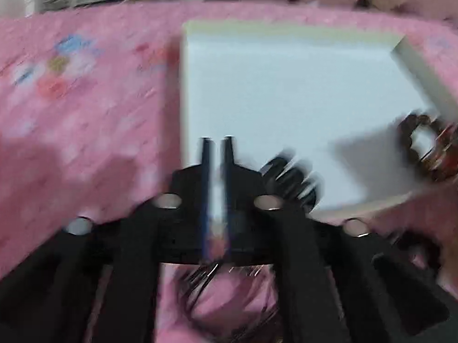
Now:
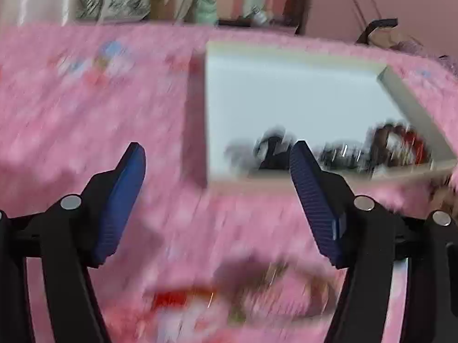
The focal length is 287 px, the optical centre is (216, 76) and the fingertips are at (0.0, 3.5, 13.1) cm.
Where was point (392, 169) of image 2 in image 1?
[422, 176]
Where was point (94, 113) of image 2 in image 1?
[50, 134]
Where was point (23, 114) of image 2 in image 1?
out of view
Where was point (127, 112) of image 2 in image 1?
[89, 128]
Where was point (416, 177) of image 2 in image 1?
[446, 183]
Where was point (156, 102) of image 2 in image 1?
[124, 110]
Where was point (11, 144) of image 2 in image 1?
out of view
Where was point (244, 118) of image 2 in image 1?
[234, 124]
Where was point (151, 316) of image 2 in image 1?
out of view
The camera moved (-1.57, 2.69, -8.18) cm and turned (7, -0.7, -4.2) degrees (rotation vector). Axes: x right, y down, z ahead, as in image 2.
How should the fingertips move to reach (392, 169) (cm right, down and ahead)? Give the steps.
In image 1: (422, 176)
Lens distortion: too large to triangulate
Depth ≈ 27.6 cm
Right of the camera ≈ 20.6 cm
Down from the camera ≈ 10.8 cm
Offset = (right, down, depth) - fingertips = (20.6, 10.8, 27.6) - (0.0, 3.5, 13.1) = (20.6, 7.3, 14.5) cm
Would the fingertips close on that exact spot? no
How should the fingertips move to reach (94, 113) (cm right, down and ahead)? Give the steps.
In image 1: (50, 134)
Lens distortion: too large to triangulate
Depth ≈ 30.1 cm
Right of the camera ≈ -13.7 cm
Down from the camera ≈ 4.2 cm
Offset = (right, down, depth) - fingertips = (-13.7, 4.2, 30.1) - (0.0, 3.5, 13.1) = (-13.7, 0.7, 17.0) cm
Would the fingertips close on that exact spot? no
